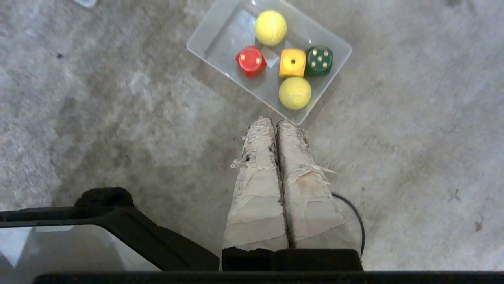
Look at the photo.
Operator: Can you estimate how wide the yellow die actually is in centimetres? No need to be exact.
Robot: 5 cm.
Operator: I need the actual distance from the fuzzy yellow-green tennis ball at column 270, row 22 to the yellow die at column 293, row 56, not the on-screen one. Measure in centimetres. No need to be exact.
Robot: 8 cm.
